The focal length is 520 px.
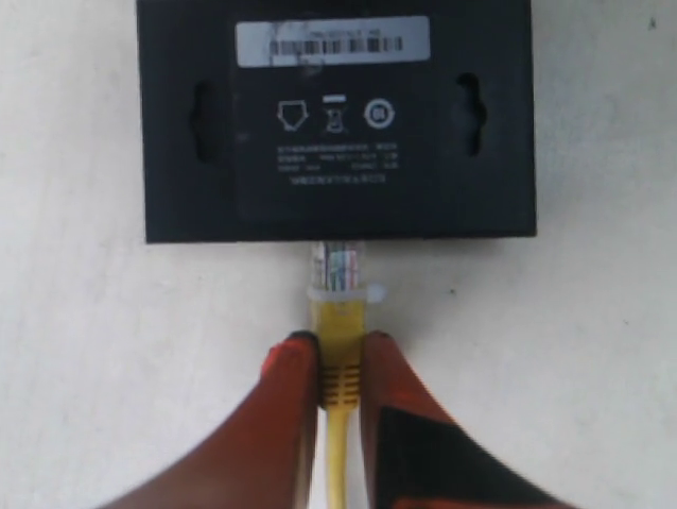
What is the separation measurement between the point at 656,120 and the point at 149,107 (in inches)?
4.64

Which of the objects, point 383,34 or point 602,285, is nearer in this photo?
point 383,34

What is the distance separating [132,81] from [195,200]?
49 millimetres

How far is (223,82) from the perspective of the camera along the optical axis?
0.096 meters

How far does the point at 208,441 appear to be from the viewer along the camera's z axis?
0.075m

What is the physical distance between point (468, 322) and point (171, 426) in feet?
0.259

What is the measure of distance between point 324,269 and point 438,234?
2.9 centimetres

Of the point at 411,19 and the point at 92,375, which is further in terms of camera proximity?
the point at 92,375

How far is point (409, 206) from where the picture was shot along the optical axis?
98 mm

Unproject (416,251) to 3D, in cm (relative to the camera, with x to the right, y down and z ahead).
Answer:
(2.0, -0.1, 13.1)

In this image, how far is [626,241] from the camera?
130 mm

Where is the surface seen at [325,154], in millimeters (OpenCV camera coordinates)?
(-2, -19, 97)

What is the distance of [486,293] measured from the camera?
13.1 cm

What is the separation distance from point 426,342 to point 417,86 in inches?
2.55

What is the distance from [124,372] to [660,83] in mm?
151

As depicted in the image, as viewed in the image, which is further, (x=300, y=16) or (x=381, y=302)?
(x=381, y=302)

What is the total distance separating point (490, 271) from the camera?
131 millimetres

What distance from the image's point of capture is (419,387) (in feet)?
0.304

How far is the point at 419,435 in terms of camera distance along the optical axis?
0.078 metres

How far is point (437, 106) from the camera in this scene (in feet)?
0.318

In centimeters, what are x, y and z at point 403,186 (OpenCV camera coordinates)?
(1.2, -1.3, 9.8)
